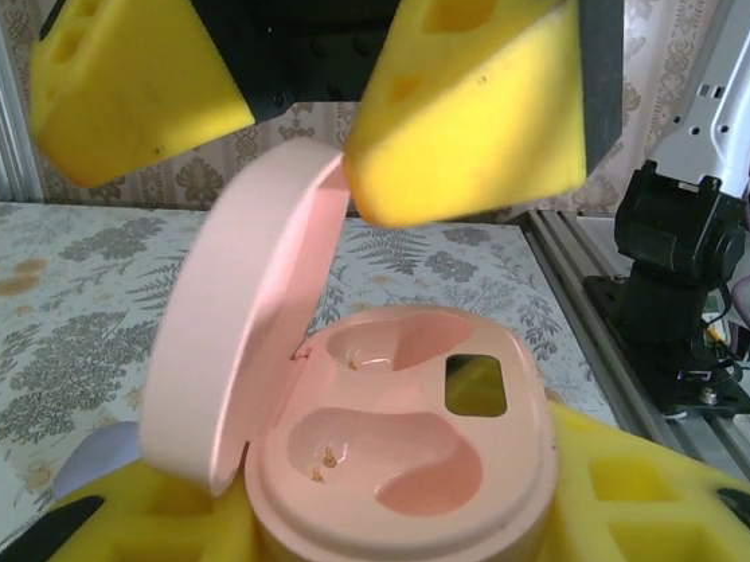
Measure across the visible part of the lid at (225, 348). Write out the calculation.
Physical span ≈ 4.4 cm
Opposite edges: (176, 473), (308, 140)
Span in the image = √((308 − 176)² + (473 − 140)²) = 358 px
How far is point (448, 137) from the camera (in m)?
0.071
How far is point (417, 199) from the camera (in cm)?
7.4
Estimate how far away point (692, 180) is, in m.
0.378
